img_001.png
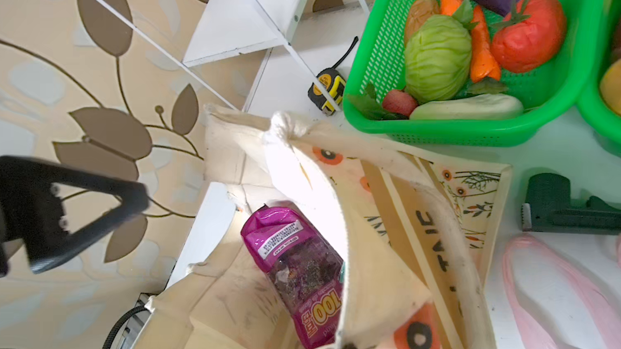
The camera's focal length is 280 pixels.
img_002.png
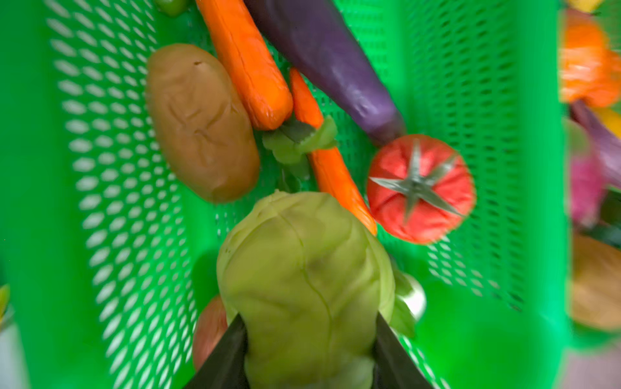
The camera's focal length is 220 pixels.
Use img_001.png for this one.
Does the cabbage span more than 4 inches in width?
no
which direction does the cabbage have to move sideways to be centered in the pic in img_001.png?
left
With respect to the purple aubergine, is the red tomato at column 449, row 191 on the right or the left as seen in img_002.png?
right
